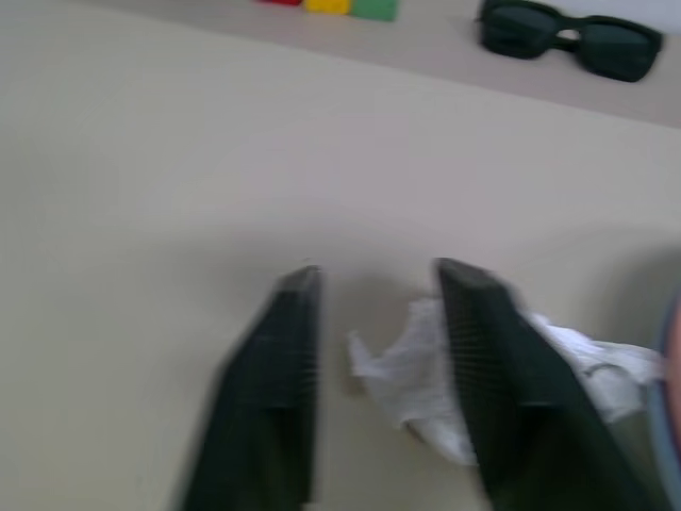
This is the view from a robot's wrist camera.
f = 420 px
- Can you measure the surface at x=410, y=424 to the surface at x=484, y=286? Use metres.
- about 0.043 m
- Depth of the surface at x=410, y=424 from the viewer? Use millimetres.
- about 102 mm
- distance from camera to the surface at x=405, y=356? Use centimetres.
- about 10.7 cm
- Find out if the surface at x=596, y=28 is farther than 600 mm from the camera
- no
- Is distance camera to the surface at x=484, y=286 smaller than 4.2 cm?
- no
